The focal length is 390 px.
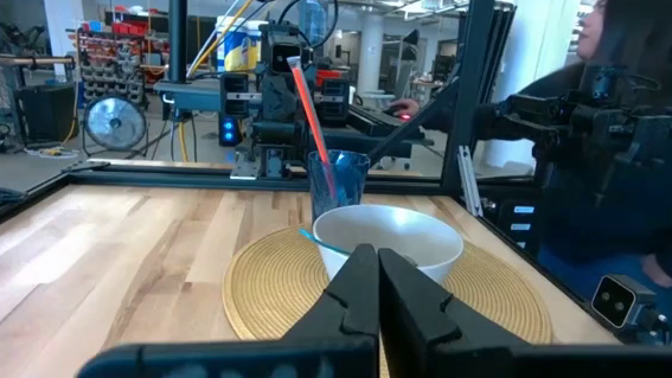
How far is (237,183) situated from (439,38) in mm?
3069

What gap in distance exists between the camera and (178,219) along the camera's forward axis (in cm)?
45.0

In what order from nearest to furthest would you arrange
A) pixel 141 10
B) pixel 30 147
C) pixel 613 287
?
pixel 613 287, pixel 30 147, pixel 141 10

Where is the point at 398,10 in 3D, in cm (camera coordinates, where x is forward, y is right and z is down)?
(311.4, 51.1, -145.0)

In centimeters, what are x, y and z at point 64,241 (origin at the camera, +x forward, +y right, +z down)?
(39.3, -27.6, 5.3)

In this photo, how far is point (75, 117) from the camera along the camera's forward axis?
3333mm

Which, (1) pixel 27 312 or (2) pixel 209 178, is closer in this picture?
(1) pixel 27 312

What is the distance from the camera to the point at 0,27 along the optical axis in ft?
11.02

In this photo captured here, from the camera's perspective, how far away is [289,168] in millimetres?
651

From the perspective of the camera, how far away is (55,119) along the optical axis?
10.214 ft

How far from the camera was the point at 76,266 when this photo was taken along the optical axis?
358 mm

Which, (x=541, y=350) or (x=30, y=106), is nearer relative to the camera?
(x=541, y=350)

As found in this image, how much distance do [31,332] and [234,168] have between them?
36.7cm

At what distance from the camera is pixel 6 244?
0.38 meters

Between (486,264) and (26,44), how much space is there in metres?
4.44

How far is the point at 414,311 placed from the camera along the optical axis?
0.224 feet

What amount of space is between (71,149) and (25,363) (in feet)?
10.31

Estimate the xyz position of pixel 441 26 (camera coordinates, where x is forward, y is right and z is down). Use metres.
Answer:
(3.174, 0.877, -1.347)

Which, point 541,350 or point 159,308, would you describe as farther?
point 159,308

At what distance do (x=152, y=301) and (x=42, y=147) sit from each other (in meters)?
3.29

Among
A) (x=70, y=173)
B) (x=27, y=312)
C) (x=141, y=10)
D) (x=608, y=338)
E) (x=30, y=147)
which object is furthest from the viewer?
(x=141, y=10)

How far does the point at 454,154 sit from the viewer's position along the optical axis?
2.267ft

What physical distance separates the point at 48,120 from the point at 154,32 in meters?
1.10
